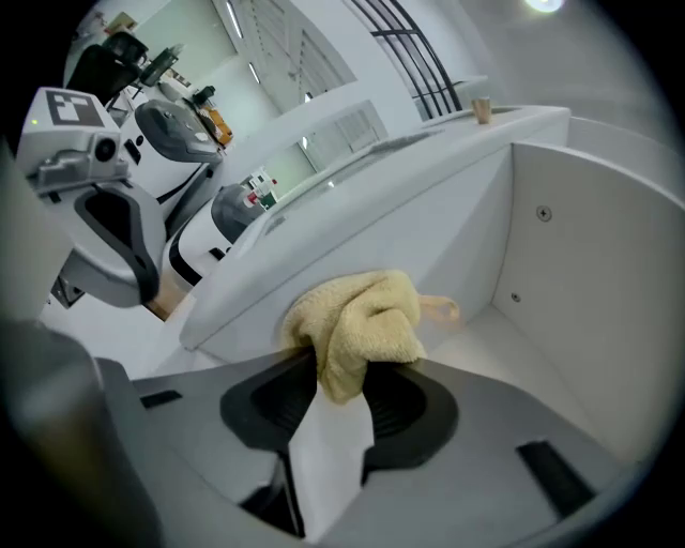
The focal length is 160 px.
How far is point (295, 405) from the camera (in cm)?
6.8
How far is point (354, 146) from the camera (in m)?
2.034
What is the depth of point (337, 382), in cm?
8.1
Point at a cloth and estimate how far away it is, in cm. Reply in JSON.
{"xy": [360, 320], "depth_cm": 7.5}
